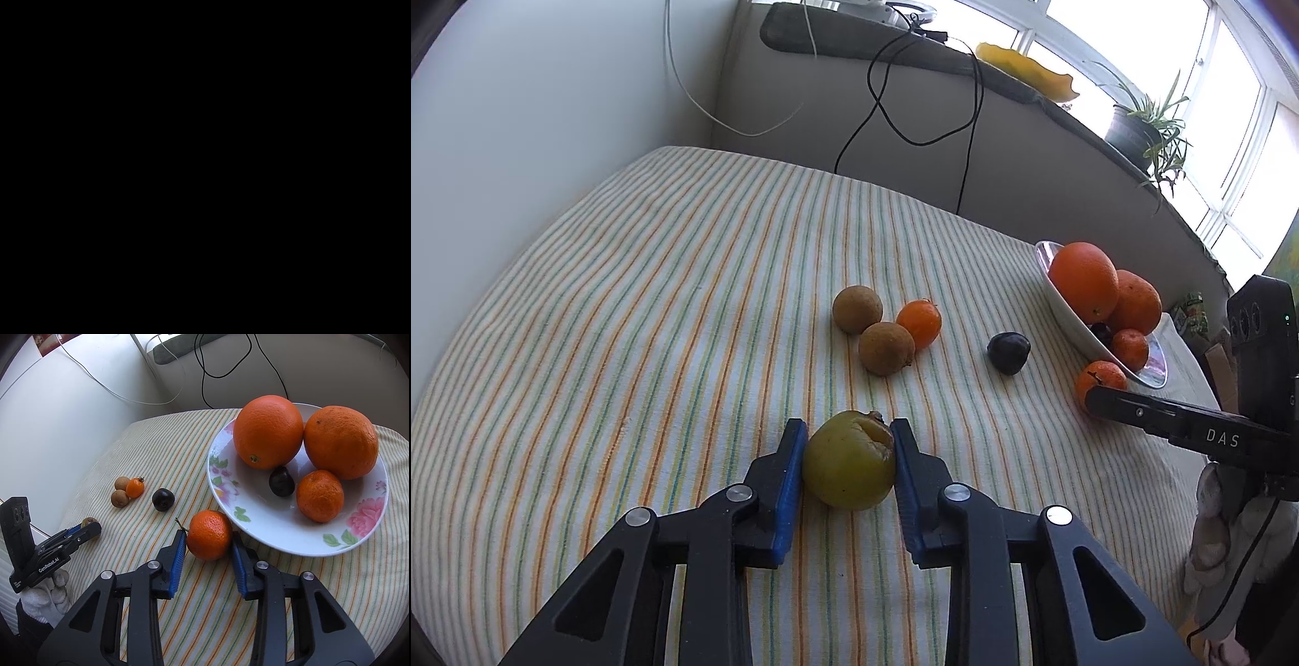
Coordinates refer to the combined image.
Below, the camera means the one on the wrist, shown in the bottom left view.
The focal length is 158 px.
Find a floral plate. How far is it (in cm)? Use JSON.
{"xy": [256, 518], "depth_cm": 10.6}
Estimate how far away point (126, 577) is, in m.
0.069
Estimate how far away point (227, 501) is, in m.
0.113
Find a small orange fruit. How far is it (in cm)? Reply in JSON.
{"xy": [135, 487], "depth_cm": 19.5}
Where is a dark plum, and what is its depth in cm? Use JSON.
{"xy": [281, 482], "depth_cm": 11.6}
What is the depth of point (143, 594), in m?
0.055
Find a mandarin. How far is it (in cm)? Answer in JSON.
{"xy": [210, 535], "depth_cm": 10.1}
